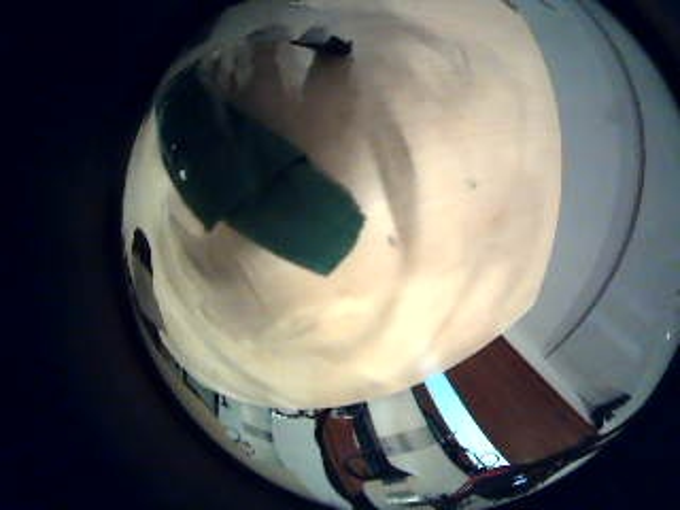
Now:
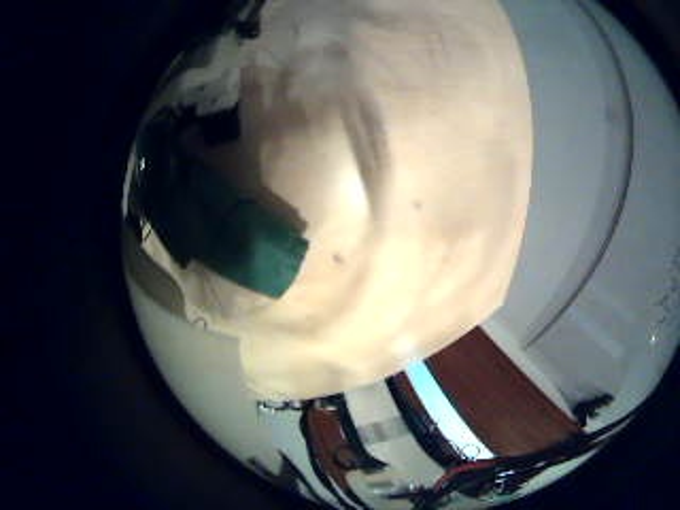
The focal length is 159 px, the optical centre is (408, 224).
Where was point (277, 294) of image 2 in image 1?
[325, 273]
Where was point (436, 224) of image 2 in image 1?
[485, 208]
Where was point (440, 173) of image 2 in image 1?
[489, 157]
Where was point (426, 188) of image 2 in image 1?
[477, 170]
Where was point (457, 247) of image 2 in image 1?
[502, 236]
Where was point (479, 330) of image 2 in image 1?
[502, 340]
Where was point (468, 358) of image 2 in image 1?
[488, 368]
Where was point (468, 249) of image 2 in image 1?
[510, 239]
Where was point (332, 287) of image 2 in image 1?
[380, 275]
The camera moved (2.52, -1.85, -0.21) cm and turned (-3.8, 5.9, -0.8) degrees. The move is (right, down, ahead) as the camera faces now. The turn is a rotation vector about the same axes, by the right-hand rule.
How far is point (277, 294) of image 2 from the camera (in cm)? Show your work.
Same point in image 1: (325, 273)
Lens distortion: too large to triangulate
Depth ≈ 6.2 cm
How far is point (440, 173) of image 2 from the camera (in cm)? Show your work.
Same point in image 1: (489, 157)
Lens distortion: too large to triangulate
Depth ≈ 10.4 cm
